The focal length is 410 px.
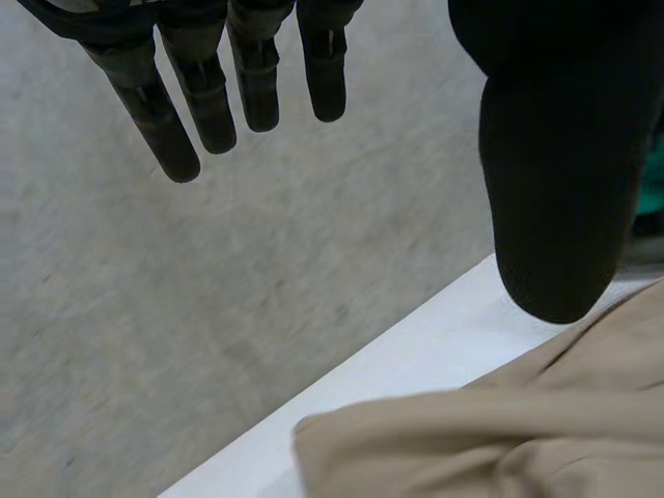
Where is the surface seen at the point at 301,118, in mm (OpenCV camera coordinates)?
(-55, -234, 710)

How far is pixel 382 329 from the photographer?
731mm

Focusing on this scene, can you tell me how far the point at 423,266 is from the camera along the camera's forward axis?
794 mm

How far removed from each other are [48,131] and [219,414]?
17.71 inches

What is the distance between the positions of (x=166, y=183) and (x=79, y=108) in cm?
14.7

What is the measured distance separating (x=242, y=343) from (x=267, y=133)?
13.53 inches

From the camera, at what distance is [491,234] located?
35.16 inches

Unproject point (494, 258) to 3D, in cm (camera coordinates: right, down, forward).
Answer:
(33.1, 1.3, 83.4)

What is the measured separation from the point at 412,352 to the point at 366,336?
0.462ft

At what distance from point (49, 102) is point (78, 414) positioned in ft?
1.341

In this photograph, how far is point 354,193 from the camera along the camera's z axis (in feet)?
2.430

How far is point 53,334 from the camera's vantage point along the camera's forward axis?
0.505 m

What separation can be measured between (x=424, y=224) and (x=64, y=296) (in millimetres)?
611

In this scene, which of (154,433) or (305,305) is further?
(305,305)

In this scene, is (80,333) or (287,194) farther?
(287,194)

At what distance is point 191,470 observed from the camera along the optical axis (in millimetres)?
556

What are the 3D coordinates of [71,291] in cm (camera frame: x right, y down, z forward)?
(-33.7, 5.0, 52.0)

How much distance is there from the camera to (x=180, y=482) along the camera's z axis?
0.538 meters

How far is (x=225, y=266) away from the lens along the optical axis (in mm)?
617

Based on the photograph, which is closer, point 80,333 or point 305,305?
point 80,333

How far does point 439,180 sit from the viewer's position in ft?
2.761
